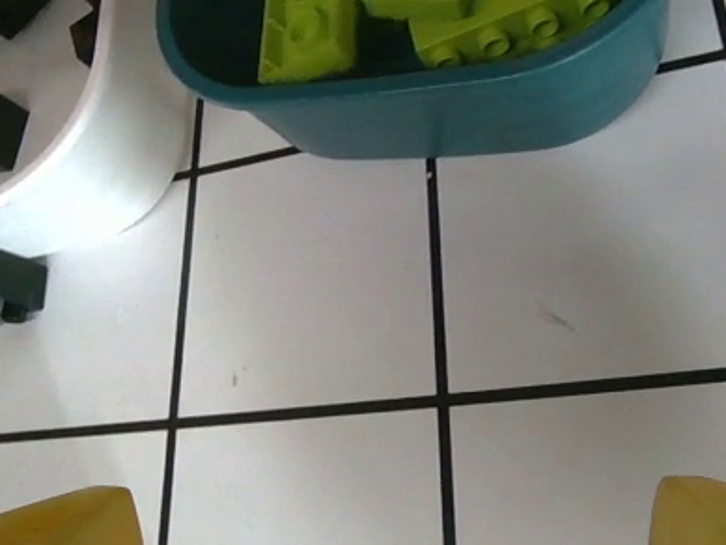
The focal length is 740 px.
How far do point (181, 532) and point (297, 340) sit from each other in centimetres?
7.4

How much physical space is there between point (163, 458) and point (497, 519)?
119mm

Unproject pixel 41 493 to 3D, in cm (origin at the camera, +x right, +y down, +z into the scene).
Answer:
(-11.9, 8.2, 27.6)

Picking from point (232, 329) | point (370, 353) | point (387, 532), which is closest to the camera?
point (387, 532)

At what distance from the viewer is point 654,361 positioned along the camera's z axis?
0.676 ft

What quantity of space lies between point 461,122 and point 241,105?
0.063 metres

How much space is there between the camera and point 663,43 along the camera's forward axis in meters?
0.217

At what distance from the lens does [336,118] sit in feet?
0.702

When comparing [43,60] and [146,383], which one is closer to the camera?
[146,383]

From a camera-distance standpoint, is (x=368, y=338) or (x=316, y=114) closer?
(x=316, y=114)

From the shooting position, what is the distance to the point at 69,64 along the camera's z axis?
348mm

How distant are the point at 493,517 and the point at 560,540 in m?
0.019

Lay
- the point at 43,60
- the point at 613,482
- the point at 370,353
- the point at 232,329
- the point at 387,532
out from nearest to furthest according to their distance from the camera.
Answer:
the point at 613,482, the point at 387,532, the point at 370,353, the point at 232,329, the point at 43,60

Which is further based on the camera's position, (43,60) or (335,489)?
(43,60)

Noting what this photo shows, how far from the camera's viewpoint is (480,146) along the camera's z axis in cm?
23.2

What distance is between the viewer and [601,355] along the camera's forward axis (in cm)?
21.3

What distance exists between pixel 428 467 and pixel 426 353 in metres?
0.035

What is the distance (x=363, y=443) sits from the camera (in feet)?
0.763

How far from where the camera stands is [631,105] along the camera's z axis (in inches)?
9.18

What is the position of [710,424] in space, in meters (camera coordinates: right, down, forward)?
(0.093, 0.041, 0.196)

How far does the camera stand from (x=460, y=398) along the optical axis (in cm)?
22.5

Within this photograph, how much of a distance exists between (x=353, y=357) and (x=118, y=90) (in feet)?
0.392

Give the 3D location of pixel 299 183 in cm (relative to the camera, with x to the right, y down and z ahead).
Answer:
(-2.4, -3.3, 27.5)
